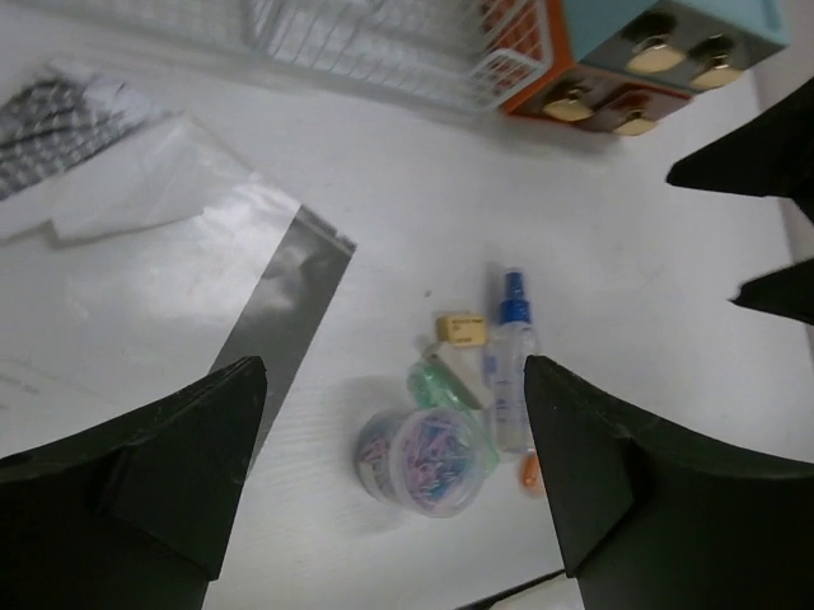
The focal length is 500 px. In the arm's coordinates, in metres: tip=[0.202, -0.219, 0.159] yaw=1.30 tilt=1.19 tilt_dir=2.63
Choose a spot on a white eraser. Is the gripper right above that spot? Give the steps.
White eraser: pixel (441, 355)
Going straight down, the gripper lands at: (262, 396)
Offset right in the picture ≈ 0.110 m
Offset up in the picture ≈ 0.029 m
Picture right, in the arm's axes = (cos(yaw), sin(yaw)) = (cos(1.30), sin(1.30)) = (0.267, 0.964)
Picture up, in the arm's axes = (-sin(yaw), cos(yaw)) = (-0.964, 0.267)
Move = offset right × picture right + offset up × picture up = 0.110 × (0.267, 0.964) + 0.029 × (-0.964, 0.267) = (0.001, 0.114) m
New position = tip + move = (0.202, -0.219) + (0.001, 0.114) = (0.203, -0.105) m
Length of the move = √(0.001² + 0.114²) = 0.114 m
Lined up (within 0.02 m)? 0.114 ≥ 0.02, so no
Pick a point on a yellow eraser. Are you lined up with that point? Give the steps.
Yellow eraser: pixel (459, 329)
Going straight down, the gripper lands at: (262, 396)
Offset right in the picture ≈ 0.128 m
Offset up in the picture ≈ 0.048 m
Picture right, in the arm's axes = (cos(yaw), sin(yaw)) = (cos(1.30), sin(1.30)) = (0.267, 0.964)
Picture up, in the arm's axes = (-sin(yaw), cos(yaw)) = (-0.964, 0.267)
Move = offset right × picture right + offset up × picture up = 0.128 × (0.267, 0.964) + 0.048 × (-0.964, 0.267) = (-0.012, 0.136) m
New position = tip + move = (0.202, -0.219) + (-0.012, 0.136) = (0.190, -0.083) m
Length of the move = √((-0.012)² + 0.136²) = 0.137 m
Lined up (within 0.02 m)? 0.137 ≥ 0.02, so no
